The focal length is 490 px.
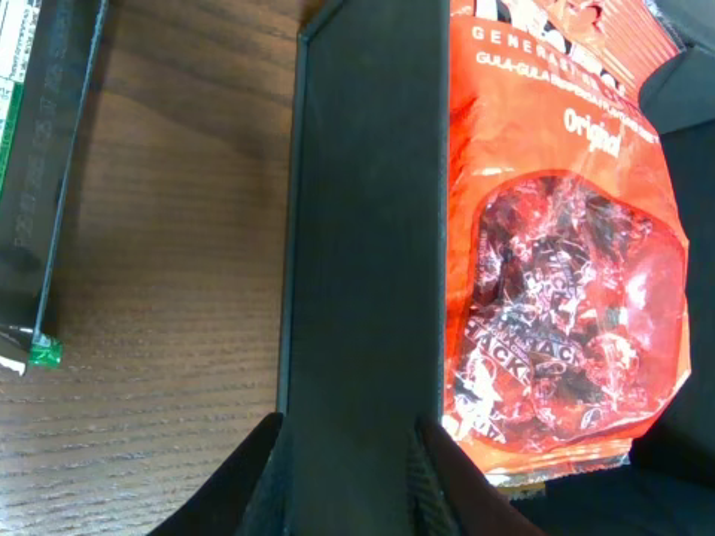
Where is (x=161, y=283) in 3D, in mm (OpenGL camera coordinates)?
(-63, -5, -153)

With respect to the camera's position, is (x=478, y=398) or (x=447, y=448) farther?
(x=478, y=398)

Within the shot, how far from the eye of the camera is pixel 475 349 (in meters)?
0.125

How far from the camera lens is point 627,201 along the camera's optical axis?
0.492ft

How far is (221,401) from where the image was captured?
161 mm

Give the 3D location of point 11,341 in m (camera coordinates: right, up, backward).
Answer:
(-0.089, -0.019, -0.122)

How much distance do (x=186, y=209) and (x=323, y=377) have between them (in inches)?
2.80

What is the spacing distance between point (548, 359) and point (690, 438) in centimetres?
14.9

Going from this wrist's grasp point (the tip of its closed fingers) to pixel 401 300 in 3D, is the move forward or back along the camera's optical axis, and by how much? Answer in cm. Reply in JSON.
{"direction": "forward", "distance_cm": 2.0}

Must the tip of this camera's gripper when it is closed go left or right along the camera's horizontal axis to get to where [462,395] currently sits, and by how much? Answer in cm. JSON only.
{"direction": "right", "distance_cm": 3.0}

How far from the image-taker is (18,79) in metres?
0.118

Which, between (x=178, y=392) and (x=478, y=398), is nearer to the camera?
(x=478, y=398)

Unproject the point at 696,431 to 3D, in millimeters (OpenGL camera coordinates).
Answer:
(157, -76, -226)

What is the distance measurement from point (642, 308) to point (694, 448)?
123 mm

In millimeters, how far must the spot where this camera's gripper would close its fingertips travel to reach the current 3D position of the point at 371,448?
28

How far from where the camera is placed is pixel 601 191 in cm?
14.4

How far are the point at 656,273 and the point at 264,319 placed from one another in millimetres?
130

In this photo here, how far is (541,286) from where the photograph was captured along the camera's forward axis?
133mm

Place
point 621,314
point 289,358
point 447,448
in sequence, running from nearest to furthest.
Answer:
point 447,448, point 621,314, point 289,358

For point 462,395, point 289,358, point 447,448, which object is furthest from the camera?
point 289,358

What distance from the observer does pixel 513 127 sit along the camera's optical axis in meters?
0.128

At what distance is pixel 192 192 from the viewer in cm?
16.0

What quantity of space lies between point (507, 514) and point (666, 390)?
0.129 m

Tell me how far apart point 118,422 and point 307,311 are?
0.067 metres

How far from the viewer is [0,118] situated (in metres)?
0.116

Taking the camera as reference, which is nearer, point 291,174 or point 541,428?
point 541,428

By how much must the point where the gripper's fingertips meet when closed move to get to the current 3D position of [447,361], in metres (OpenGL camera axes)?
(0.026, 0.010, -0.028)
